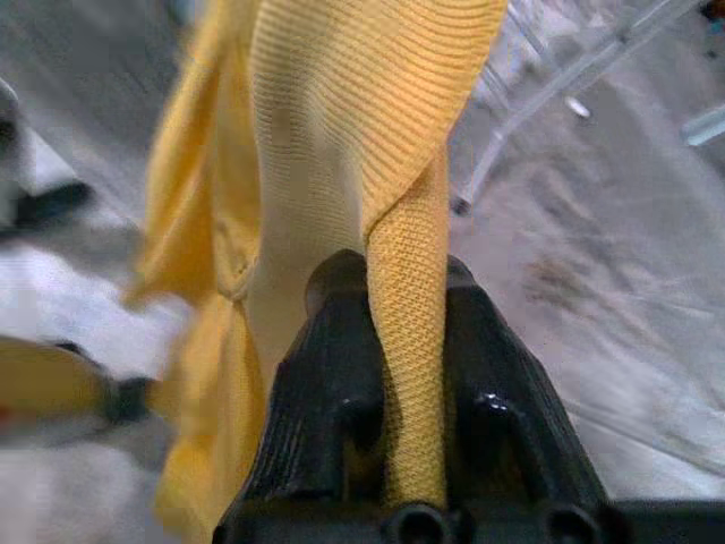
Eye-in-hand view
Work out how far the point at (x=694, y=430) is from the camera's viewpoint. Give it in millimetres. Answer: Depth: 1134 millimetres.
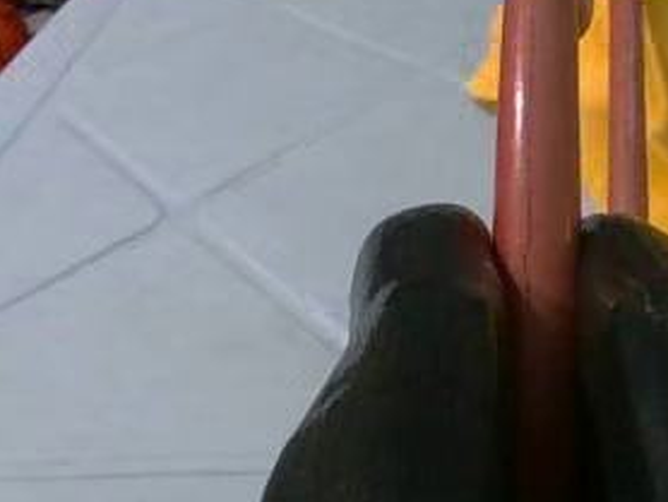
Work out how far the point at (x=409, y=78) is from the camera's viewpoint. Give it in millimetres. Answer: Depth: 354 millimetres.
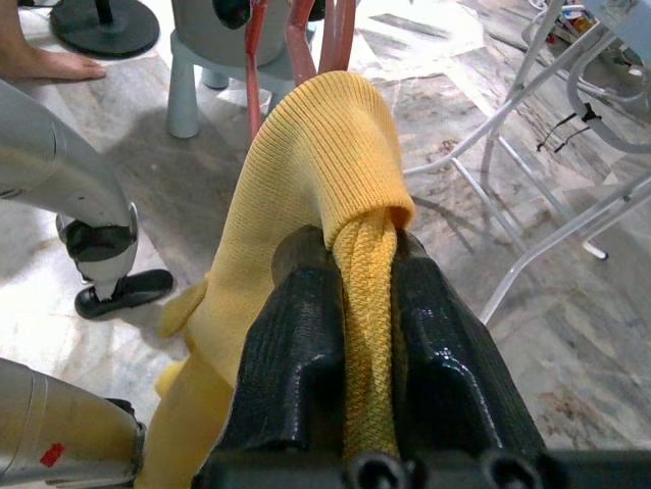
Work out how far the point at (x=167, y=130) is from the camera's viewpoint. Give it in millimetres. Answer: Depth: 1104 millimetres.
